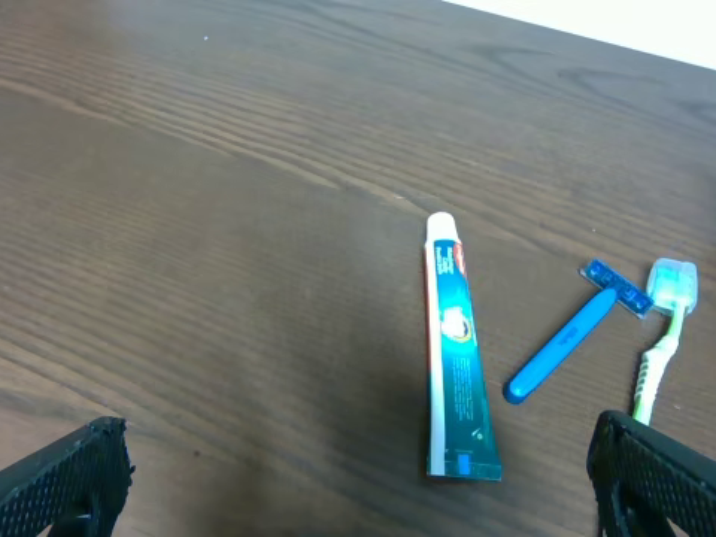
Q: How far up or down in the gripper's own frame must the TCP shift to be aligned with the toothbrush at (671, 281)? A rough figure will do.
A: For the arm to point straight at the toothbrush at (671, 281), its up/down shift in the end effector's frame is 6 centimeters down.
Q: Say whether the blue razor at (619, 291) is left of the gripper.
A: no
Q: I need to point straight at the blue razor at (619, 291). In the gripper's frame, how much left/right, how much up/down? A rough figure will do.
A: In the end effector's frame, pointing the fingers straight at the blue razor at (619, 291) calls for a shift of 16 centimeters right and 6 centimeters down.
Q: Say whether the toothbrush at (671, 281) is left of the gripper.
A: no
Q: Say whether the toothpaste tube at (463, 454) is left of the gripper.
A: no
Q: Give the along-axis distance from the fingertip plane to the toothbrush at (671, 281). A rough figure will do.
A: 18 centimeters forward.
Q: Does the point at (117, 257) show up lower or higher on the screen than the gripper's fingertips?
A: In the camera image, the point at (117, 257) appears higher than the gripper's fingertips.
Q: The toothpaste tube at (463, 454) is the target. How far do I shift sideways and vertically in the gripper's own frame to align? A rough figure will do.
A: Move the gripper 5 centimeters right and 9 centimeters down.
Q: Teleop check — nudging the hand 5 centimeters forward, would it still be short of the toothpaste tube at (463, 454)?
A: yes
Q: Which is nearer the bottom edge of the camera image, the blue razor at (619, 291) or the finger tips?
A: The finger tips are closer to the bottom edge than the blue razor at (619, 291).
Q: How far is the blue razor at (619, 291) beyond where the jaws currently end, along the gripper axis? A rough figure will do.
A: I'd say 17 centimeters.
